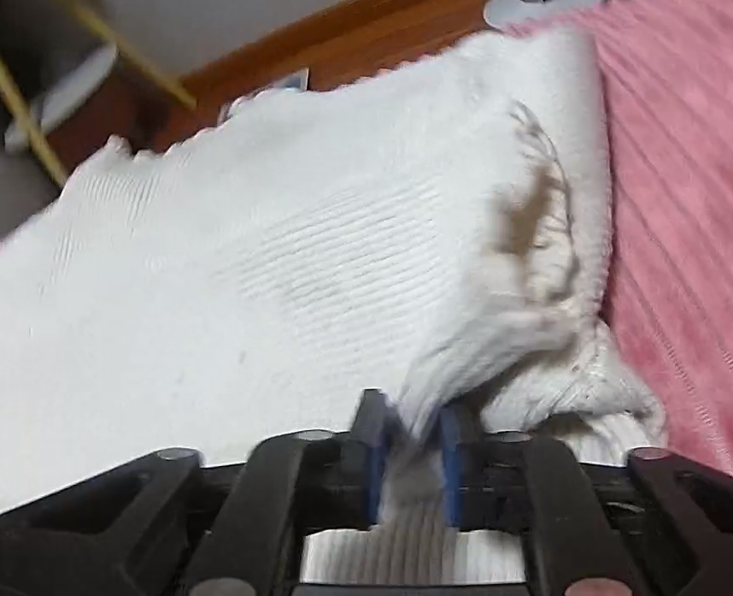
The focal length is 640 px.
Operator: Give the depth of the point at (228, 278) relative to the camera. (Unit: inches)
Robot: 9.1 in
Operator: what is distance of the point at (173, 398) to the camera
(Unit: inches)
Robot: 8.3 in
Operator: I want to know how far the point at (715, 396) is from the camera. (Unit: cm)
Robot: 13.2 cm
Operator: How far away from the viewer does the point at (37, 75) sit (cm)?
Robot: 155.0 cm
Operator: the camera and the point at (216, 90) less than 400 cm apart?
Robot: Yep
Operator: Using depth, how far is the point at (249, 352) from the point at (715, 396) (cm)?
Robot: 14.0 cm
